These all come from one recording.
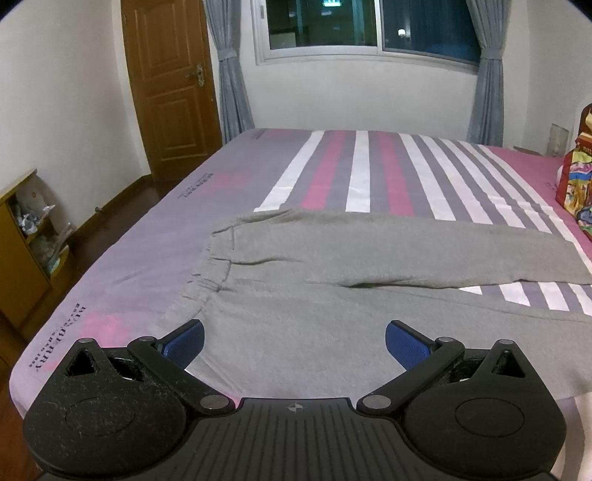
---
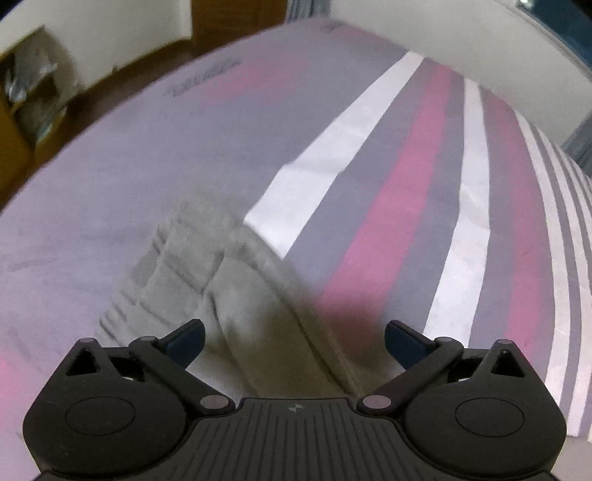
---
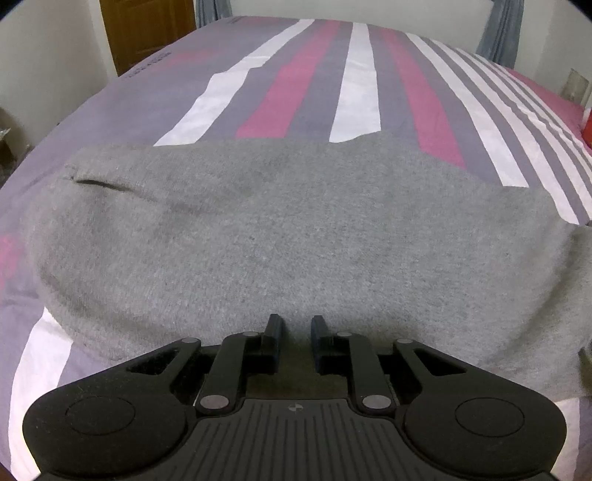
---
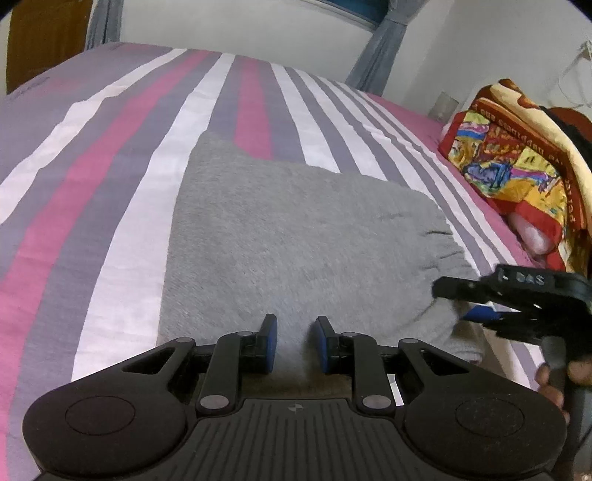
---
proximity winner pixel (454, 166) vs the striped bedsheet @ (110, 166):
the striped bedsheet @ (110, 166)
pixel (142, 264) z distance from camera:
185 millimeters
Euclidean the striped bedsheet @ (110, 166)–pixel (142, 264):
151 millimeters
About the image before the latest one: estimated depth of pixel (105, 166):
185 millimeters
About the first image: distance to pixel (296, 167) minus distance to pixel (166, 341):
747 millimeters
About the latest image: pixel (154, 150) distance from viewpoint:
291 millimeters
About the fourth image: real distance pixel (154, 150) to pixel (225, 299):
245 millimeters
